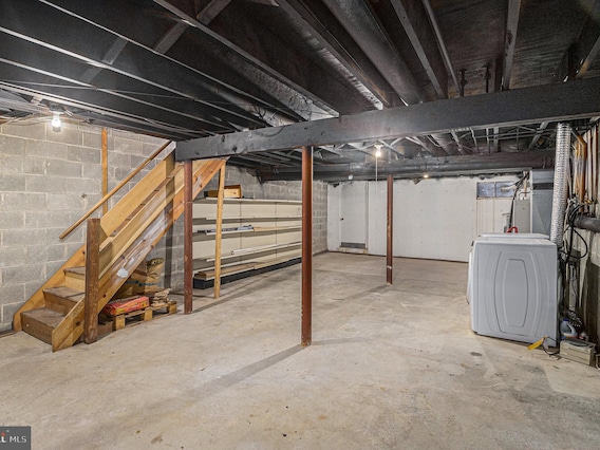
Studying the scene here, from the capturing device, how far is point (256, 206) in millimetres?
6489

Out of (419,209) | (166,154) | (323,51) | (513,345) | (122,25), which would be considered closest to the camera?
(122,25)

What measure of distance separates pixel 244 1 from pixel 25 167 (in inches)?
119

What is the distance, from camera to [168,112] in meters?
3.40

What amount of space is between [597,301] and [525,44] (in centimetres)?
232

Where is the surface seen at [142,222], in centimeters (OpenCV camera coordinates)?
(-176, -3, 369)

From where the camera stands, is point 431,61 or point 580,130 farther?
point 580,130

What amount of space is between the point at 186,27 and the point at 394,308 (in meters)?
3.72

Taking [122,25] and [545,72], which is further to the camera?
[545,72]

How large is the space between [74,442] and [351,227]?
8.17 meters

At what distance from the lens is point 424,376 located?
2538mm

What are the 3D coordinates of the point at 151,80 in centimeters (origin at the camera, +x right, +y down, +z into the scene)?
(-108, -104, 240)

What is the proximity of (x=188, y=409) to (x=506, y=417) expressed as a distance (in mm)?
1955

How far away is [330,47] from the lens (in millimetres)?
1824

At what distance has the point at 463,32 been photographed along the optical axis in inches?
79.9

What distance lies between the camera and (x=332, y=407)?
6.98ft

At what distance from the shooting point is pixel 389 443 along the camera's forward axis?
5.93 ft

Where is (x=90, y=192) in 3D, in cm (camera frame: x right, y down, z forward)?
(-249, -38, 393)

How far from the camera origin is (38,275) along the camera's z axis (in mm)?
3506

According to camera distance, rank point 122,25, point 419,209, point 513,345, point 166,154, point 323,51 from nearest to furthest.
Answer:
point 122,25 → point 323,51 → point 513,345 → point 166,154 → point 419,209

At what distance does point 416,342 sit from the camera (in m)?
3.19

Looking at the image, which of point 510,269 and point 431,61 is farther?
point 510,269

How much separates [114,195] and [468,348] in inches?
169
